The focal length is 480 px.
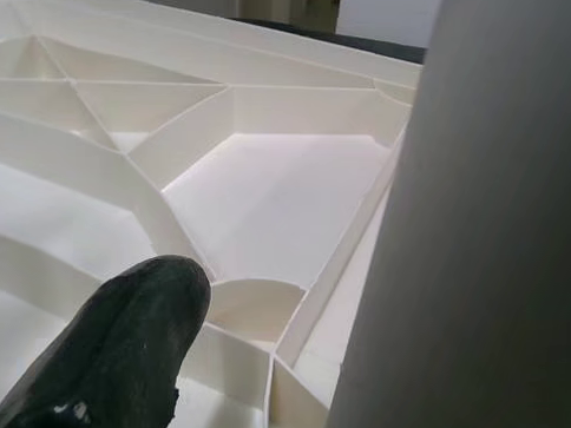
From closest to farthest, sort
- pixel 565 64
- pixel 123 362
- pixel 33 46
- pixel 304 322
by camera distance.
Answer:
pixel 565 64 → pixel 123 362 → pixel 304 322 → pixel 33 46

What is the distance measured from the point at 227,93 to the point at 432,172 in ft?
0.663

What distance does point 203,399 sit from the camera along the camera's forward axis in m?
0.119

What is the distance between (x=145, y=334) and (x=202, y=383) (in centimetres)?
5.8

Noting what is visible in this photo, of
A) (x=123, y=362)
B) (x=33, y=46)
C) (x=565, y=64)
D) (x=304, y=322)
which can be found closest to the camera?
(x=565, y=64)

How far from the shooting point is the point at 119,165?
183mm

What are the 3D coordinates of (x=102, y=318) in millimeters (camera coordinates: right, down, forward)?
(-27, 15, 70)

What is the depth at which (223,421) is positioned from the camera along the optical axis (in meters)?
0.115

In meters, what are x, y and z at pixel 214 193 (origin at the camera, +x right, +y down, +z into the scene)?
(-0.029, -0.008, 0.196)

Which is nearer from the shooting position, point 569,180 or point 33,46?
point 569,180

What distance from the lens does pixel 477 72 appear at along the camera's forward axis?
42 mm

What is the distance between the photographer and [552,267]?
45mm

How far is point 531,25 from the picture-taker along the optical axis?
4.5cm

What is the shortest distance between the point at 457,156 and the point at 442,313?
17 mm

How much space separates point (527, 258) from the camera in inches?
1.78

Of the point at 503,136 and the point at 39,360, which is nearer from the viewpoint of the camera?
the point at 503,136

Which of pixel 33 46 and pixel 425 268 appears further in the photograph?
pixel 33 46

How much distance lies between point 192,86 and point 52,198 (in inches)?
3.44

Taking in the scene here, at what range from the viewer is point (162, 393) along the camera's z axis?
0.073m

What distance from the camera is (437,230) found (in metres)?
0.046

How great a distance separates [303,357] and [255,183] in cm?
9.7

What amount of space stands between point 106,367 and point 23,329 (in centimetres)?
9.0

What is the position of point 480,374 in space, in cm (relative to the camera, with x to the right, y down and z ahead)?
(2.2, 1.8, 5.2)
